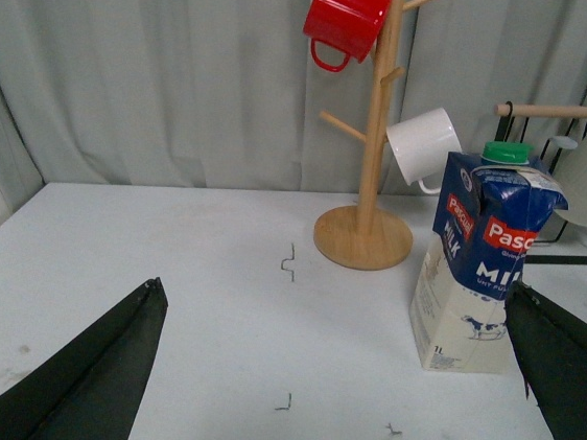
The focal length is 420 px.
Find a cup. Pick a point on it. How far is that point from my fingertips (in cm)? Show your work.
Where the fingertips would meet: pixel (325, 282), depth ~ 10.2 cm
Cup: pixel (348, 10), depth ~ 37.0 cm
Forward = object depth - fingertip depth = 37.0 - 10.2 = 26.8 cm
Right of the fingertips ~ 4.4 cm
Down from the fingertips ~ -18.5 cm
Total distance = sqrt(forward**2 + right**2 + down**2) = sqrt(26.8**2 + 4.4**2 + (-18.5)**2) = 32.9 cm
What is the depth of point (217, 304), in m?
0.441
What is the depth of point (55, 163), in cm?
62.8
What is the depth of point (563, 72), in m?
0.507
